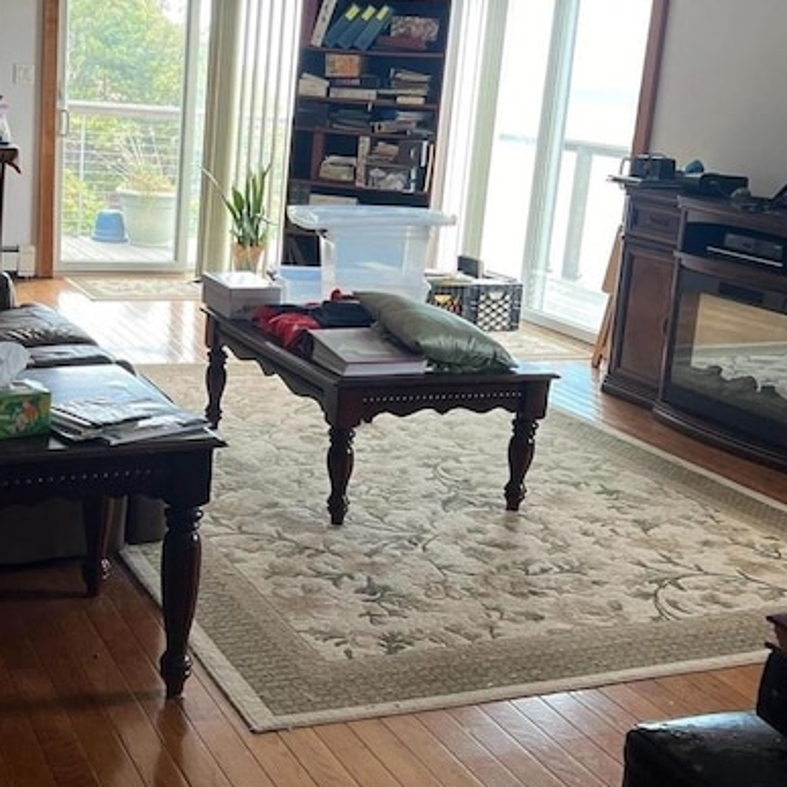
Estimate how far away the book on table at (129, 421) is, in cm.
248.0
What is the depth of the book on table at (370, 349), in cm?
353.9
